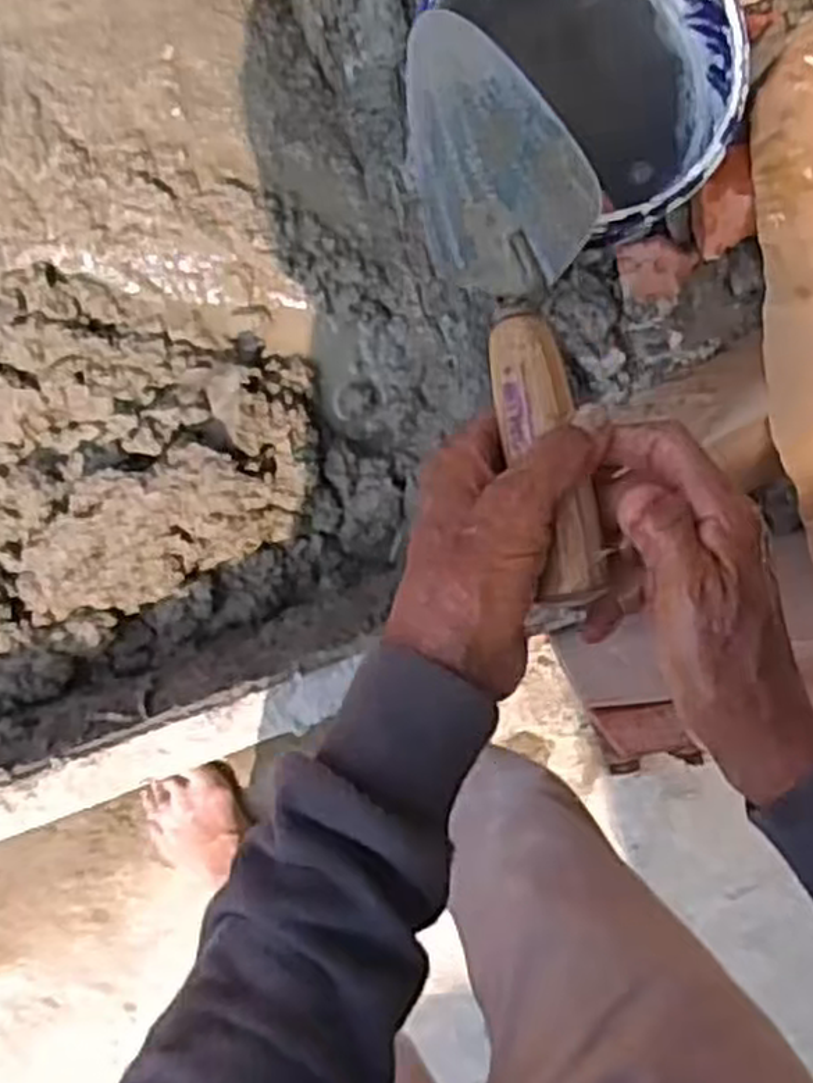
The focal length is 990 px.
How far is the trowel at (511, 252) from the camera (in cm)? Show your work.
Opposite edges: (417, 14), (602, 591)
Real size ≈ 27.5 cm
Size in the image = √((602 − 417)² + (591 − 14)²) = 606 px
Distance from the camera = focal length × real size / size in the image = 990 × 27.5 / 606 = 44.9 cm
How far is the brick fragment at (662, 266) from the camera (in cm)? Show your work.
Opposite edges: (616, 262), (699, 262)
Real size ≈ 6.3 cm
Size in the image = 699 − 616 = 83 px
Distance from the camera = focal length × real size / size in the image = 990 × 6.3 / 83 = 75.1 cm
